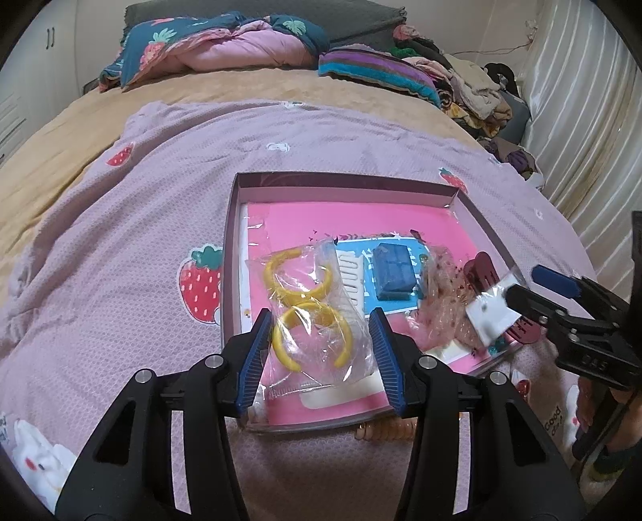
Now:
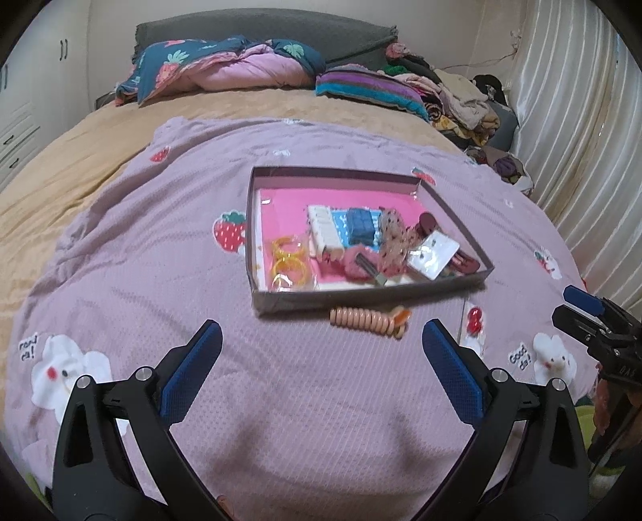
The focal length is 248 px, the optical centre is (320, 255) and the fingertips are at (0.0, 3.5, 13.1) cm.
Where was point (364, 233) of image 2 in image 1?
[402, 286]
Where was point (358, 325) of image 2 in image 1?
[394, 437]
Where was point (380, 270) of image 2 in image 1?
[424, 348]
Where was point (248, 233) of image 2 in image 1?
[228, 287]
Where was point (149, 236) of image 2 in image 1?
[98, 287]
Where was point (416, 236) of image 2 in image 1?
[466, 285]
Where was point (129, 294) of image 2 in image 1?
[78, 381]
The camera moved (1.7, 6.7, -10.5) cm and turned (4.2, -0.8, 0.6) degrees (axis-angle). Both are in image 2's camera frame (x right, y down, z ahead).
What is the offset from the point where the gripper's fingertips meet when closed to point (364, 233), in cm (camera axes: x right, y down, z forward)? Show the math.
In image 1: (402, 286)
Lens distortion: small
With the camera's turn undone = (402, 286) rotated by (-4.2, 0.8, -0.6) degrees = (407, 304)
Parallax in y = 304 − 233 = 71 px
Pixels from centre = 304 − 255 = 49 px
Depth = (focal length × move down − pixels from centre × move ahead) ÷ parallax = (248 × 6.7 − 49 × (-10.5)) ÷ 71 = (1661.6 − (-514.5)) ÷ 71 = 2176.1 ÷ 71 = 30.6 cm
Right of the camera ≈ 5.5 cm
Down from the camera ≈ -2.9 cm
Offset = (right, down, depth) − fingertips = (5.5, -2.9, 30.6) − (0.0, 3.5, 13.1) = (5.5, -6.4, 17.5) cm
Is that point where the fingertips would close? no
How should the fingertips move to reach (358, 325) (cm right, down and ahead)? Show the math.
In image 1: (394, 437)
Lens distortion: too large to triangulate
Estimated depth ≈ 22.4 cm
Right of the camera ≈ 3.6 cm
Down from the camera ≈ 6.5 cm
Offset = (right, down, depth) − fingertips = (3.6, 6.5, 22.4) − (0.0, 3.5, 13.1) = (3.6, 3.0, 9.3) cm
Is that point where the fingertips would close? no
